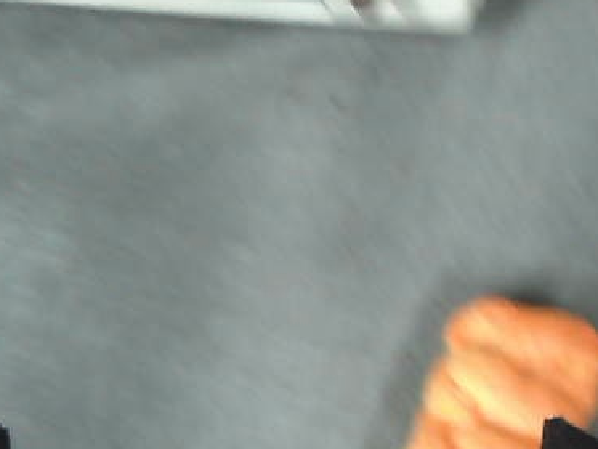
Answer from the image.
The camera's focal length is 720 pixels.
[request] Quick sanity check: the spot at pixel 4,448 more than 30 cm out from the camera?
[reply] nope
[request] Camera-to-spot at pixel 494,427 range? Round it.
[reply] 25 cm.
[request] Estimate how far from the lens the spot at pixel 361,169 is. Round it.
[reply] The spot at pixel 361,169 sits about 34 cm away.
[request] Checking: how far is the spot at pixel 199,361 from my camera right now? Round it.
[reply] Maybe 33 cm.
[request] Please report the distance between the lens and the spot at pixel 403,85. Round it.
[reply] Roughly 35 cm.
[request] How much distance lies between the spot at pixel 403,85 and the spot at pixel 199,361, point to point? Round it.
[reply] roughly 16 cm
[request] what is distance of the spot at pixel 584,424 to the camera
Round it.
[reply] Approximately 26 cm.
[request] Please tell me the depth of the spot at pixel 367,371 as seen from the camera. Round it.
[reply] I'd estimate 30 cm.
